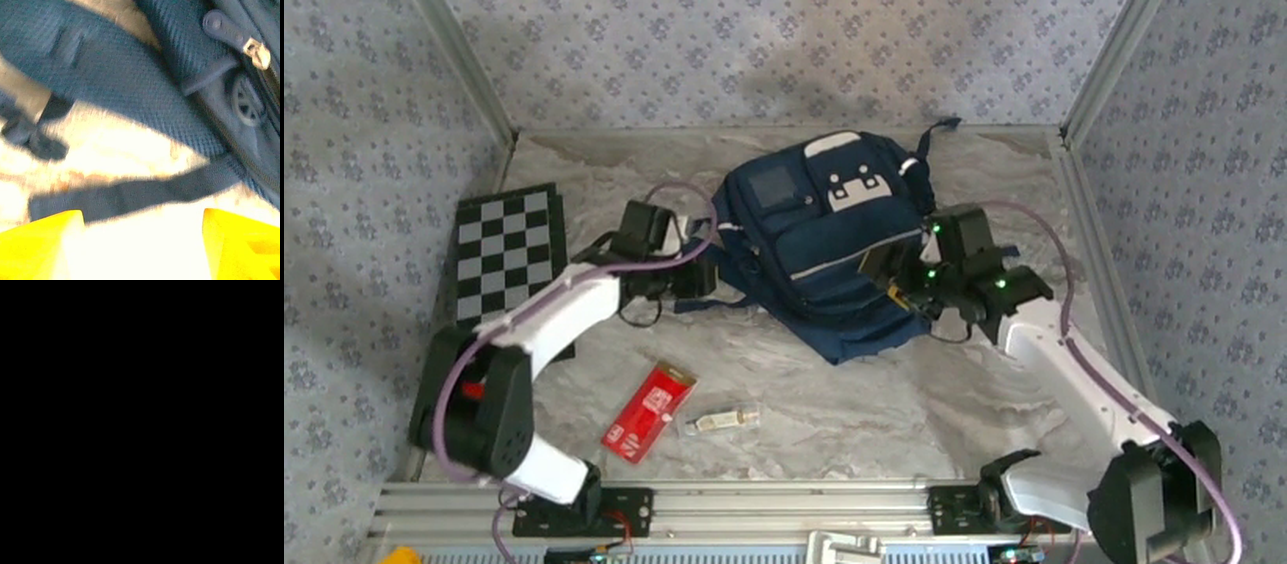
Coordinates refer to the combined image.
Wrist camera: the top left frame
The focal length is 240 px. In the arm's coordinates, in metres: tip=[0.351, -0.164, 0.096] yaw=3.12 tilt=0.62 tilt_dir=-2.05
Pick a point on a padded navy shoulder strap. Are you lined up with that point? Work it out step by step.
Padded navy shoulder strap: at (105, 76)
Where the gripper would land if lowered straight down: (107, 193)
Error right in the image ≈ -0.007 m
Error up in the image ≈ 0.075 m
Image right, in the arm's axes = (cos(yaw), sin(yaw)) = (cos(3.12), sin(3.12)) = (-1.000, 0.022)
Image up, in the arm's axes = (-sin(yaw), cos(yaw)) = (-0.022, -1.000)
Move = error right · image right + error up · image up = -0.007 · (-1.000, 0.022) + 0.075 · (-0.022, -1.000) = (0.005, -0.075) m
Goal = tip + move = (0.351, -0.164) + (0.005, -0.075) = (0.356, -0.239) m
Length of the move = √(0.005² + (-0.075)²) = 0.075 m
Lined up (within 0.02 m)? 0.075 ≥ 0.02, so no
